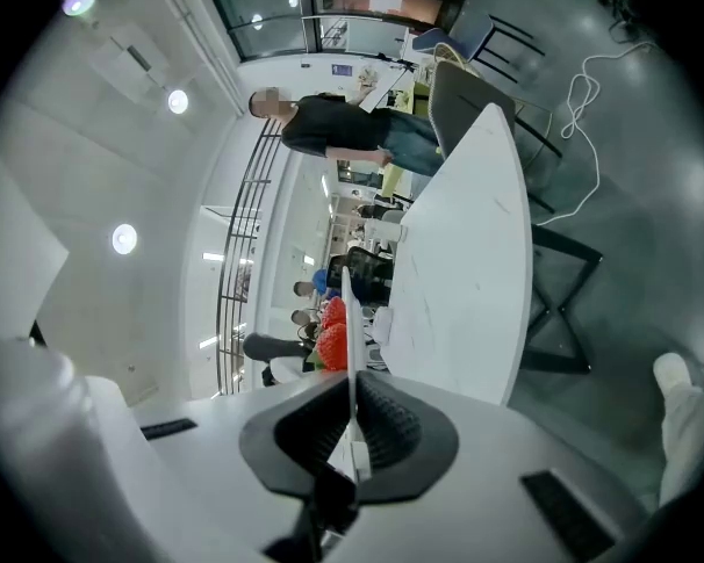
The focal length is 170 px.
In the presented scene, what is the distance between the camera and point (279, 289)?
3.67m

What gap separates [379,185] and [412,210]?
21.490 ft

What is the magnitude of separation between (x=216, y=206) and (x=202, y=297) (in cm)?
292.6

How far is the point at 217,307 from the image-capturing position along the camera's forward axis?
3415 mm

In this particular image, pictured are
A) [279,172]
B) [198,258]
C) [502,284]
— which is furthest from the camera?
[198,258]

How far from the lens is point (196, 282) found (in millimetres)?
4268

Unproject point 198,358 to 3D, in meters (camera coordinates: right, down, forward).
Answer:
(-5.020, 2.459, 4.341)

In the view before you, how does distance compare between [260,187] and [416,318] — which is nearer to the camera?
[416,318]

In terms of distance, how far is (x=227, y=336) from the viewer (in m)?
3.54

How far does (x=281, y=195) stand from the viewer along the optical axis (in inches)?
130.24

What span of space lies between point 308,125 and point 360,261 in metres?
1.08

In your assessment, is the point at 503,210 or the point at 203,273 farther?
the point at 203,273

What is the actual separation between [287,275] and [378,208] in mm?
2544

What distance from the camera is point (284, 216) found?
3318 millimetres

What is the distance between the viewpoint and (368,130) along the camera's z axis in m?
0.84

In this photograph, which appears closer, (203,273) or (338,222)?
(338,222)

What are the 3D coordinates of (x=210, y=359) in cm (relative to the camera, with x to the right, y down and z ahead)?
(-508.3, 276.3, 498.3)

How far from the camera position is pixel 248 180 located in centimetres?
346.0

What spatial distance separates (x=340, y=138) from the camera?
2.904 feet

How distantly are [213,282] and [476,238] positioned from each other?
6.86m

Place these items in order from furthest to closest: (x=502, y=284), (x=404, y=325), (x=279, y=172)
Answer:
(x=279, y=172), (x=404, y=325), (x=502, y=284)

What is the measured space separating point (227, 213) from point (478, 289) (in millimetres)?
5830

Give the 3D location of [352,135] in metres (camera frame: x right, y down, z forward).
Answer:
(0.002, -0.862, 0.863)
